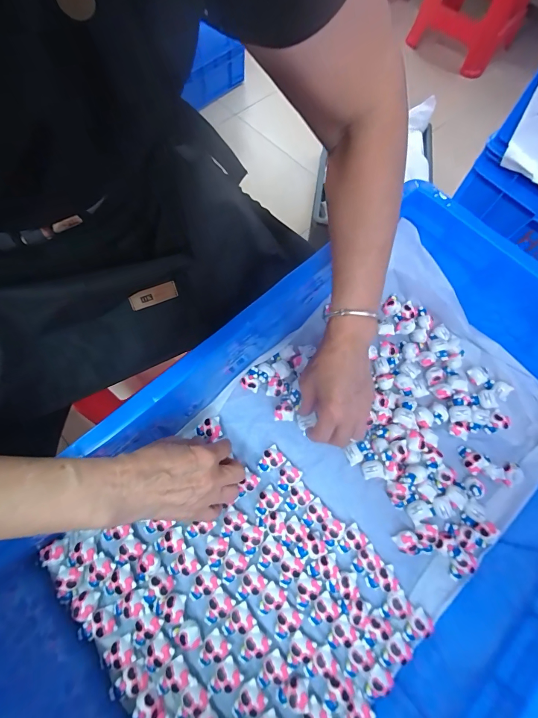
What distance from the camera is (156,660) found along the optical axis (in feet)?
1.09

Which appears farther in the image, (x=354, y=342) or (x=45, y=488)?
(x=354, y=342)

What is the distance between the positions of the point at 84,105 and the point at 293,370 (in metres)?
0.34

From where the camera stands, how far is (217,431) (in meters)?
0.42

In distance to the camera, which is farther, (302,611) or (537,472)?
(537,472)

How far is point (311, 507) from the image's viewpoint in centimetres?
39.2

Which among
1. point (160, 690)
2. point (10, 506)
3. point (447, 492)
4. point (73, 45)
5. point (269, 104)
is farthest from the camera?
point (269, 104)

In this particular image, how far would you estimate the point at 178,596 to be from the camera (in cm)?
35.8

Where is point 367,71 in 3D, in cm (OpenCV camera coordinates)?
(7.2, -20.8, 23.9)

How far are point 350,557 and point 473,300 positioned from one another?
37.7 centimetres

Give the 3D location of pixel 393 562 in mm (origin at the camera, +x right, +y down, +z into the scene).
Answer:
(147, 239, 389)

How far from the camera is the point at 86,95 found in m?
0.18

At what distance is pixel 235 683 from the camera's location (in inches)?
13.02

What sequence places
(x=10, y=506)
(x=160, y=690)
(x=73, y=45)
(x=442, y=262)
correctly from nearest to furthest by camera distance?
(x=73, y=45), (x=10, y=506), (x=160, y=690), (x=442, y=262)

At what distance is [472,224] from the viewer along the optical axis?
1.308ft

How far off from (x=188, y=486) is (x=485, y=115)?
7.873ft

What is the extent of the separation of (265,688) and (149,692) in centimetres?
11.7

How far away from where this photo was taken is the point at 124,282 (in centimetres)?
39.6

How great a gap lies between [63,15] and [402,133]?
25.0cm

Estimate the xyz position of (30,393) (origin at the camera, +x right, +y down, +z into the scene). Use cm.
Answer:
(-24.3, 3.5, 33.5)

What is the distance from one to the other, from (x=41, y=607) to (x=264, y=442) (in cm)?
29.1

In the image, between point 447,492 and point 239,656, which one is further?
point 447,492

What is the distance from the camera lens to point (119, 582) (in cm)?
35.4
